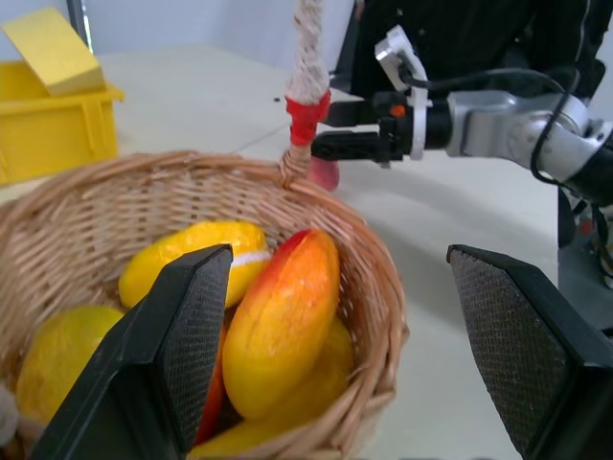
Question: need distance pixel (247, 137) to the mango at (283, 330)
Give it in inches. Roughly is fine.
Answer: 15 in

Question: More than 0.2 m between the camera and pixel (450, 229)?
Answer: yes

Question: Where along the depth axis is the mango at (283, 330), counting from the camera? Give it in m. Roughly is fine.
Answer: 0.18 m

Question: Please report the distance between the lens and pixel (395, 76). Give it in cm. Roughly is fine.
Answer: 35 cm

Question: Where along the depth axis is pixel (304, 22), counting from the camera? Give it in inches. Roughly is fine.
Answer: 7 in

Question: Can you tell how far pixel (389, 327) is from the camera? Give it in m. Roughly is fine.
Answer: 0.17 m

